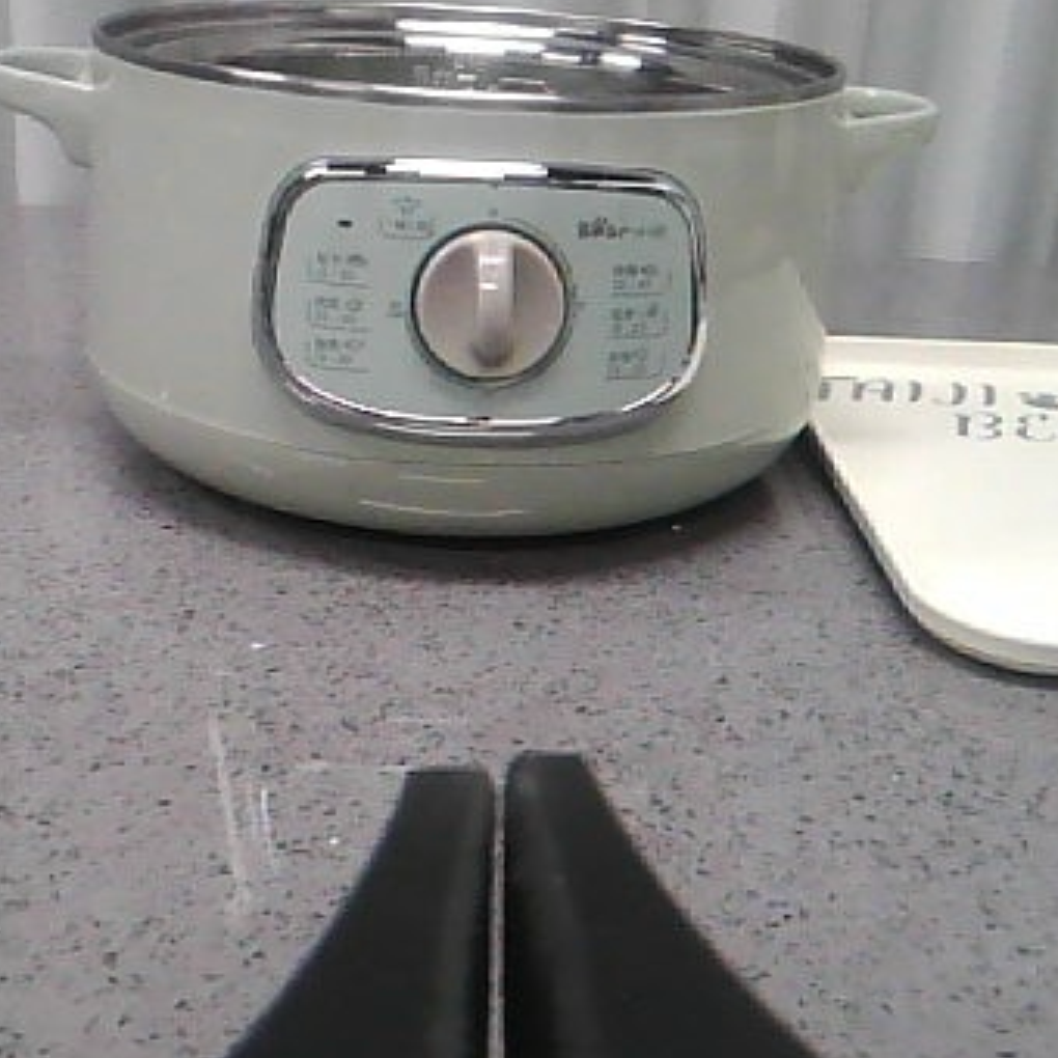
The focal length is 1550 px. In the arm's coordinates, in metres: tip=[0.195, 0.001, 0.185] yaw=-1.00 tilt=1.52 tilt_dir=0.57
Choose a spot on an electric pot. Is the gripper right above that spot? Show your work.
Electric pot: at (465, 434)
Where the gripper would land: below the picture
Error right in the picture ≈ 0.004 m
Error up in the picture ≈ 0.274 m
Picture right, in the arm's axes = (cos(yaw), sin(yaw)) = (cos(-1.00), sin(-1.00)) = (0.540, -0.841)
Picture up, in the arm's axes = (-sin(yaw), cos(yaw)) = (0.841, 0.540)
Move = error right × picture right + error up × picture up = 0.004 × (0.540, -0.841) + 0.274 × (0.841, 0.540) = (0.233, 0.145) m
Target = tip + move = (0.195, 0.001) + (0.233, 0.145) = (0.428, 0.146) m
Length of the move = √(0.233² + 0.145²) = 0.274 m
Lined up (within 0.02 m)? 0.274 ≥ 0.02, so no
